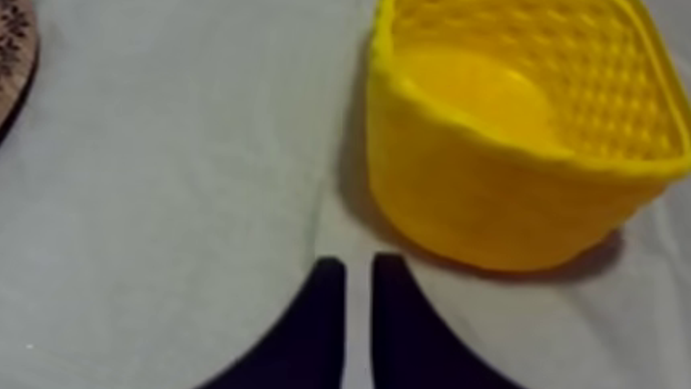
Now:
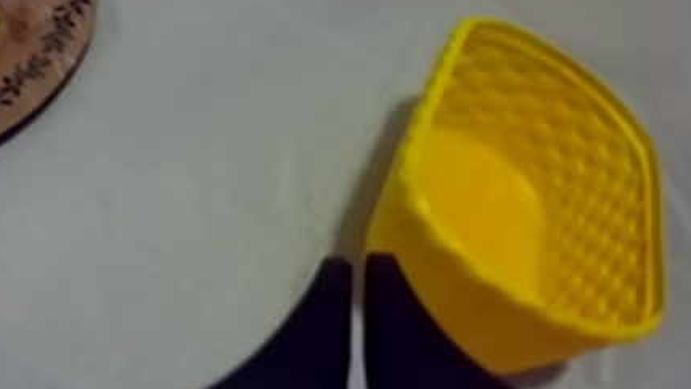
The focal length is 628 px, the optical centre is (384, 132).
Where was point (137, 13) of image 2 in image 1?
[79, 23]
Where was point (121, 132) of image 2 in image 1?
[88, 133]
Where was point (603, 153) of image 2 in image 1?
[588, 21]
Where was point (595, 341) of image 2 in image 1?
[642, 188]
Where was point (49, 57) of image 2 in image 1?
out of view
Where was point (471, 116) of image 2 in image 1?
[444, 25]
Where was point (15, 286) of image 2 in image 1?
[12, 313]
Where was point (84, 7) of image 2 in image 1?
[24, 30]
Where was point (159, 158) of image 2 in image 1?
[133, 147]
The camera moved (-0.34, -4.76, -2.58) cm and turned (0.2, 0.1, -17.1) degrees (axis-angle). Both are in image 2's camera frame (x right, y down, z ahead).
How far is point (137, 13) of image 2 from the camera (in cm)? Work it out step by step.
In image 1: (79, 23)
Lens distortion: too large to triangulate
Depth ≈ 41.3 cm
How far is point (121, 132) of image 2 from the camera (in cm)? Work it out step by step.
In image 1: (88, 133)
Lens distortion: too large to triangulate
Depth ≈ 35.2 cm
